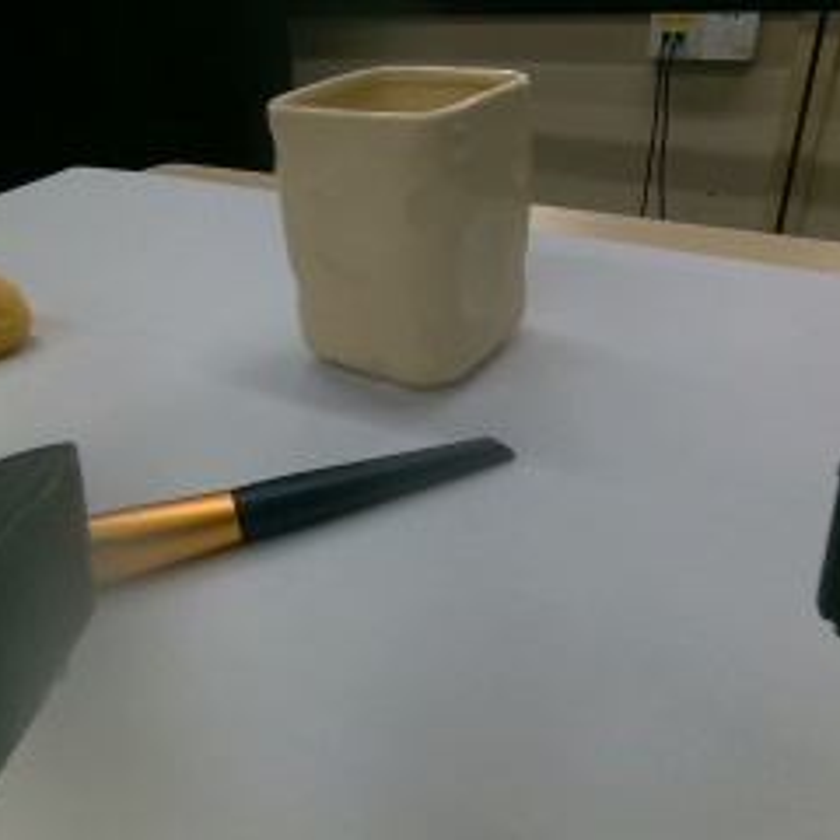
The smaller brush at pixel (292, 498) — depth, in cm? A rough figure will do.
24 cm.
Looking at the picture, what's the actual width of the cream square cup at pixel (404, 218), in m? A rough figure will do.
0.10 m.
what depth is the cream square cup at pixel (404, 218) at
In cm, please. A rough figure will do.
26 cm.
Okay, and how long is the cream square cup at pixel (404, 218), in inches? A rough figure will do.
5 in.
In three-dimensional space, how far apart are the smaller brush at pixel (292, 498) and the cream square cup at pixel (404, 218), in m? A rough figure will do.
0.10 m.
